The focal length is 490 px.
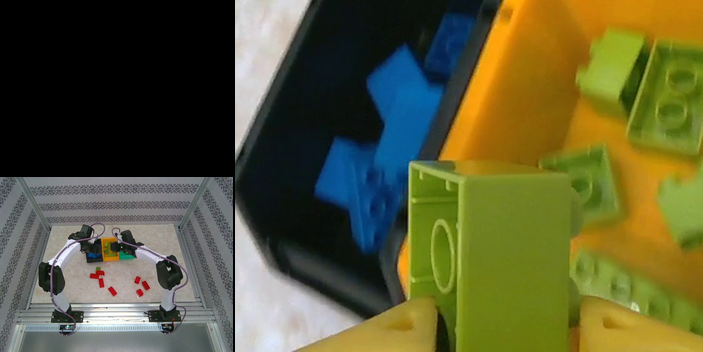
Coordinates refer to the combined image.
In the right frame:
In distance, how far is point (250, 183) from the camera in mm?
252

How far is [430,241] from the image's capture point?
106 mm

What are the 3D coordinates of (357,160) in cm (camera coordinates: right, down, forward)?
(-5.2, -0.8, 23.6)

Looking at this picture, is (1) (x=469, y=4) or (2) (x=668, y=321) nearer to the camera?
(2) (x=668, y=321)

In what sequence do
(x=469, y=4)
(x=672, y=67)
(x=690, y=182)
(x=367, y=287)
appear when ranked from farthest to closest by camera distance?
(x=469, y=4) > (x=367, y=287) > (x=672, y=67) > (x=690, y=182)

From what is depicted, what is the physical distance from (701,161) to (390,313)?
0.540 ft

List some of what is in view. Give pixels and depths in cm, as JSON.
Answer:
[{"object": "tall lime green lego", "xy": [506, 286], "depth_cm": 7.8}]

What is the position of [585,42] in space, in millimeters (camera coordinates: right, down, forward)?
(57, -65, 233)

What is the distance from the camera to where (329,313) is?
0.30 meters

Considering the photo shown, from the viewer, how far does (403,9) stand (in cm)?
29.2

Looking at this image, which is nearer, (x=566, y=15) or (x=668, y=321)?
(x=668, y=321)

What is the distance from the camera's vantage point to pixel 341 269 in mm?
246

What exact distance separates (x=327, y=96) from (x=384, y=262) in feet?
0.40

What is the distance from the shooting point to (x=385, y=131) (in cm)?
22.3

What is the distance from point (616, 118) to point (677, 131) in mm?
34

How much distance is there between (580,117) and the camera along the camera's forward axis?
0.24 metres

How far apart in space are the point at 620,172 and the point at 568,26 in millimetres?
72

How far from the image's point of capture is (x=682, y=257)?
203 mm
